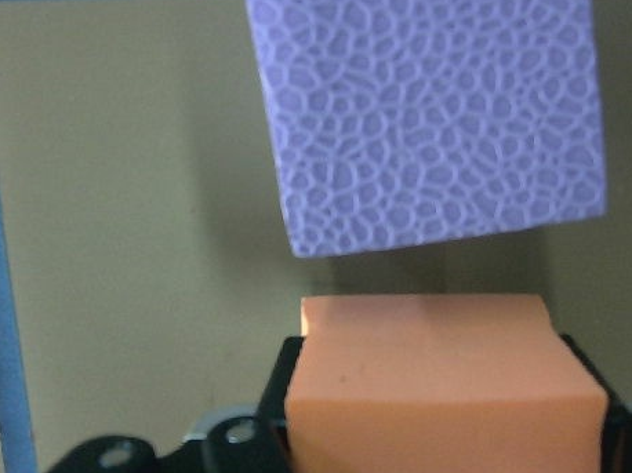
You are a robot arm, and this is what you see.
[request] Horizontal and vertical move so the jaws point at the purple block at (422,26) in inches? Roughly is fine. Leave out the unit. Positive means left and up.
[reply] [0, 3]
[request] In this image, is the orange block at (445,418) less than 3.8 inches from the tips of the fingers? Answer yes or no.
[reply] Yes
